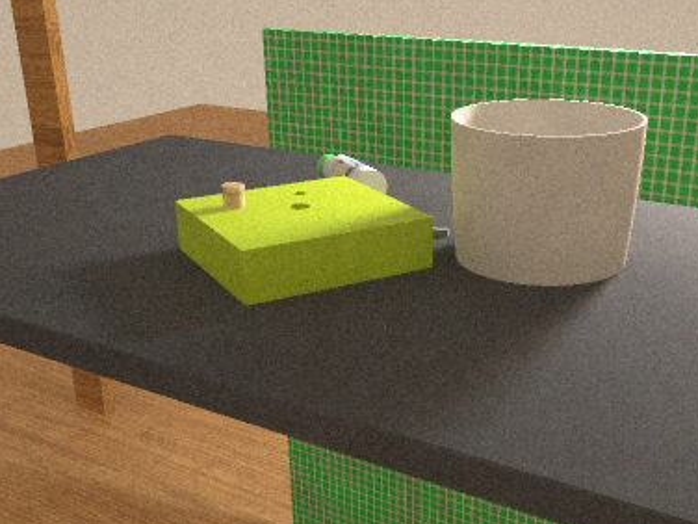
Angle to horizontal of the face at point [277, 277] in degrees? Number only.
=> 90
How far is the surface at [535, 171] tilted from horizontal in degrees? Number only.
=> 88
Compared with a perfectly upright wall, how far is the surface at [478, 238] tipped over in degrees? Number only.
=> 4
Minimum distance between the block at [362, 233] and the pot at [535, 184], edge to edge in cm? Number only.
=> 2.5
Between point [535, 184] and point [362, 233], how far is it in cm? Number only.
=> 16.2
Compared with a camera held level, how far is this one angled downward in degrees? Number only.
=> 19
